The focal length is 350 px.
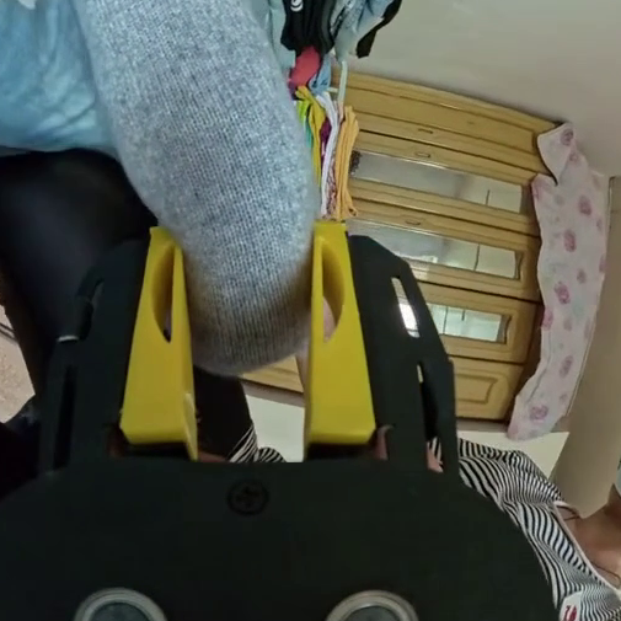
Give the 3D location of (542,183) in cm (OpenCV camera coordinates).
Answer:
(162.7, -75.0, 198.5)

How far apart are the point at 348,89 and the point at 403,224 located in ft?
3.144

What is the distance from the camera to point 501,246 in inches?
84.53

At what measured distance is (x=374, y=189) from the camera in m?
2.112

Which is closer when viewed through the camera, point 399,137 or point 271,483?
point 271,483

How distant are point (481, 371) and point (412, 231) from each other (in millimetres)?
1076

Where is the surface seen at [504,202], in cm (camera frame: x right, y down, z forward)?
(135.1, -65.6, 210.0)

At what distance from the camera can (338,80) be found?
176.7cm

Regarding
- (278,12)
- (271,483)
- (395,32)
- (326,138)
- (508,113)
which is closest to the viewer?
(271,483)

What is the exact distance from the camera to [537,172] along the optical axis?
2.002m

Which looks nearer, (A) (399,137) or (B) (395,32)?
(B) (395,32)

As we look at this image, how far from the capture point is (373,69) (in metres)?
1.907

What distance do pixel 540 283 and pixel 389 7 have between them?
197.8 cm

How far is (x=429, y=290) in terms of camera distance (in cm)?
217.6

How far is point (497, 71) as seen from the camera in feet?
5.299

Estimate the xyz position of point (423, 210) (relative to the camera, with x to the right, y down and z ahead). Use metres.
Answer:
(0.747, -0.609, 2.122)

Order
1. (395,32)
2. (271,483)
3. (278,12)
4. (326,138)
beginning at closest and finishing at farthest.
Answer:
(271,483) → (278,12) → (326,138) → (395,32)

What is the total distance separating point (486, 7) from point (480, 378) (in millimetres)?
2181

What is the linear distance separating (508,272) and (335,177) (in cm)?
167.5

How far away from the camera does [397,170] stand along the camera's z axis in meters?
2.105

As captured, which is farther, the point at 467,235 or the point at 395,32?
the point at 467,235

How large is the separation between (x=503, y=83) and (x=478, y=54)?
0.347 metres

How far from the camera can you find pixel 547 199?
6.550ft
